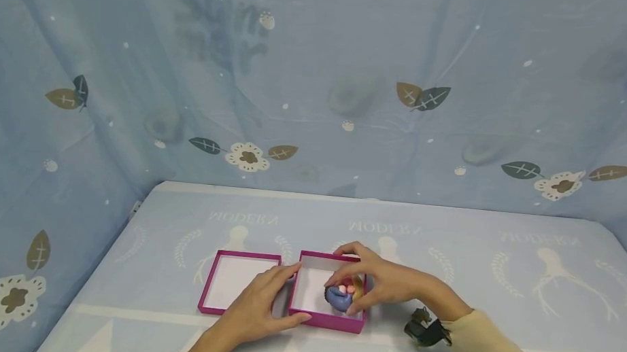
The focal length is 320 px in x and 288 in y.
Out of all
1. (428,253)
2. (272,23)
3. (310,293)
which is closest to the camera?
(272,23)

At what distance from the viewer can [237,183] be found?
0.742 meters

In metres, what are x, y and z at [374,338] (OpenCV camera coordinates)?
(0.096, 0.288, 0.513)

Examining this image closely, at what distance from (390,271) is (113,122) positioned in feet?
1.961

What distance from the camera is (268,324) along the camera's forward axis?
0.456 m

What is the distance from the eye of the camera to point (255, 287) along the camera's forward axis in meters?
0.497

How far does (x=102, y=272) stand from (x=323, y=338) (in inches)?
16.86

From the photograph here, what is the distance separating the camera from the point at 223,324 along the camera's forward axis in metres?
0.446

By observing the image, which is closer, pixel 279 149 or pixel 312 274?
pixel 312 274

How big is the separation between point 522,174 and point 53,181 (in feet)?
2.785

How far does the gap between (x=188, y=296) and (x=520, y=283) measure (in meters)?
0.593

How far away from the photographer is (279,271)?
514 millimetres

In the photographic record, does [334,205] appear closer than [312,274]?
No

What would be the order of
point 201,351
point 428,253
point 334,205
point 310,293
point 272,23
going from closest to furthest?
1. point 201,351
2. point 272,23
3. point 310,293
4. point 428,253
5. point 334,205

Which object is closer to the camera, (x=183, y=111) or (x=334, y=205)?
(x=183, y=111)

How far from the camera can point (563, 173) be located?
2.072 ft

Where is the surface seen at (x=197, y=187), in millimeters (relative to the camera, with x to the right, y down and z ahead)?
(-281, 31, 761)

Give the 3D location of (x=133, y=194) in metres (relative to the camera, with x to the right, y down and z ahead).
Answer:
(-0.408, 0.045, 0.703)

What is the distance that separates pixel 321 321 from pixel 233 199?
1.207 ft

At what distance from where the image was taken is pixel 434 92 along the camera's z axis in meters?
0.533

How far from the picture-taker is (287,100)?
22.34 inches

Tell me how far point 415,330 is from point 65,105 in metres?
0.674

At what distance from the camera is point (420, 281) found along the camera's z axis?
0.452 meters
